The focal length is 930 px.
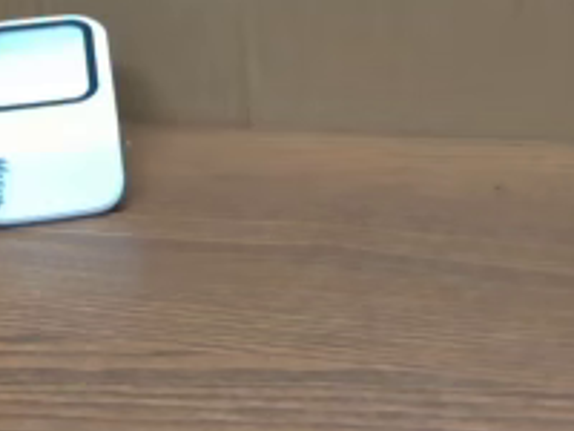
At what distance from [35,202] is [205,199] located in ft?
0.328

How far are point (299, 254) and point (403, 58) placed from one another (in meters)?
0.179

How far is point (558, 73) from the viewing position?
1.948ft

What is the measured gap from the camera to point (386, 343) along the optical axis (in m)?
0.433

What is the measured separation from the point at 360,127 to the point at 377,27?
0.073 metres

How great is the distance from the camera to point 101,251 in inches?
20.18

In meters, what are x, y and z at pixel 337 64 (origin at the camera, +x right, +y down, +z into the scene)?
(0.034, -0.102, 0.625)

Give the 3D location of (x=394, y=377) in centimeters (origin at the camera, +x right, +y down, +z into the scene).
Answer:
(4.6, 7.0, 41.0)

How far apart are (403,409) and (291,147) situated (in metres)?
0.268

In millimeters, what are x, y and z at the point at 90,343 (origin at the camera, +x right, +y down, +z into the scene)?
(-93, 60, 440)

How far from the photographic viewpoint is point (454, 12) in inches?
23.22

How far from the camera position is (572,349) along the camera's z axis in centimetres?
42.4

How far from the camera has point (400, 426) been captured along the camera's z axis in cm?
38.4

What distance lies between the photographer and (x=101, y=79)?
55.0 cm

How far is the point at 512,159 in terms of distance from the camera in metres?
0.598

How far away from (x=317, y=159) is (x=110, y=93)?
0.145 meters

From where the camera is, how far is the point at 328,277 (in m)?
0.481

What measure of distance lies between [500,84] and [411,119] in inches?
2.49
